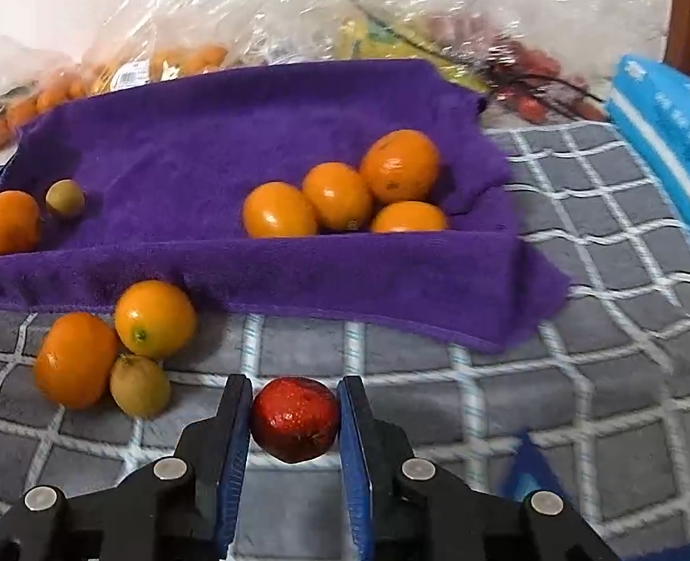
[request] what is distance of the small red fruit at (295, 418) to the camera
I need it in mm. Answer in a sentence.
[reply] Measured from the camera, the small red fruit at (295, 418) is 99 mm away.
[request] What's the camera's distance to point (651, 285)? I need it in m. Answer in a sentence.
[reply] Point (651, 285) appears at a camera distance of 0.182 m.
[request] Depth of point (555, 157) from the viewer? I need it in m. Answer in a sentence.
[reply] The distance from the camera to point (555, 157) is 0.257 m.
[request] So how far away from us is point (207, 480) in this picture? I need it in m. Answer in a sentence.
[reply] The depth of point (207, 480) is 0.069 m.
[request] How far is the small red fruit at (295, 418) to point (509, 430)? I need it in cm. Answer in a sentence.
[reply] Measured in 3D, the distance from the small red fruit at (295, 418) to point (509, 430) is 8.1 cm.
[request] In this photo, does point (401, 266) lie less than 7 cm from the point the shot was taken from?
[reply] no
